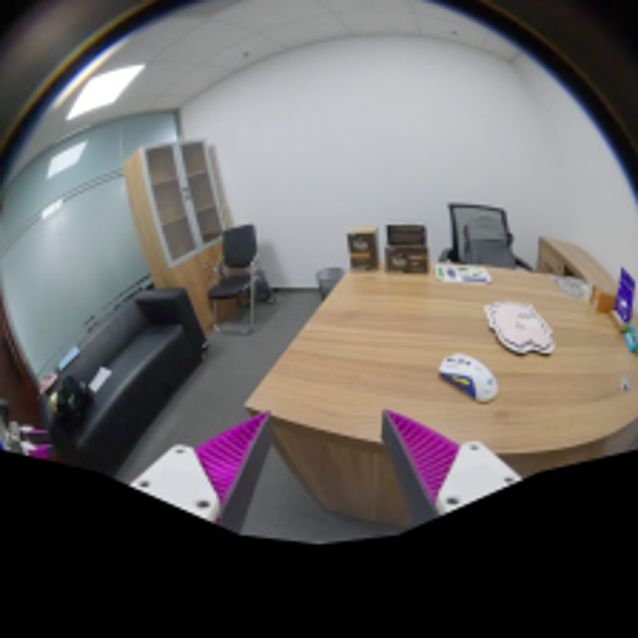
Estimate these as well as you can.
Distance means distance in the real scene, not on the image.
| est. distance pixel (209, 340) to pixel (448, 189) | 2.37 m |
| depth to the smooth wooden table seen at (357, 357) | 0.50 m |
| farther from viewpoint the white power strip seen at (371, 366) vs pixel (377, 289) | white power strip not found |
